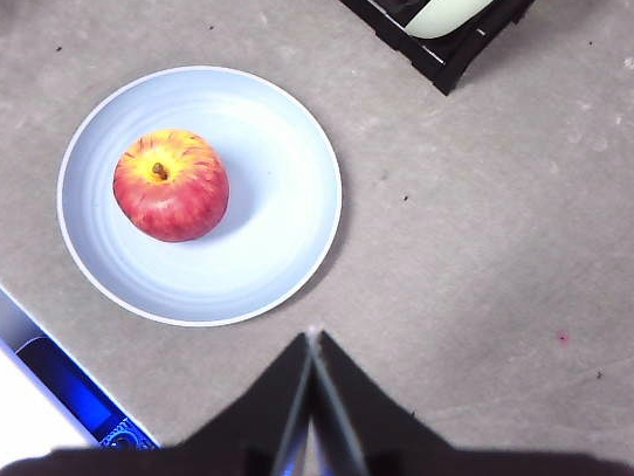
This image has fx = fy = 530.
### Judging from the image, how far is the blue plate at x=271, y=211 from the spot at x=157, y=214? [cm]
10.0 centimeters.

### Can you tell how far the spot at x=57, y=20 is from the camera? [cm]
42.8 centimeters.

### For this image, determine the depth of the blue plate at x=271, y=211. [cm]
40.5 centimeters.

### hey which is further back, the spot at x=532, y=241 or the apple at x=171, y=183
The spot at x=532, y=241.

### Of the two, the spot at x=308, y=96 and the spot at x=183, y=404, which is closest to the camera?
The spot at x=183, y=404.

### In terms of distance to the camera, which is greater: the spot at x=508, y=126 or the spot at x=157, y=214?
The spot at x=508, y=126.

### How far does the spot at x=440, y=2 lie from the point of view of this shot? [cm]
35.1 centimeters.

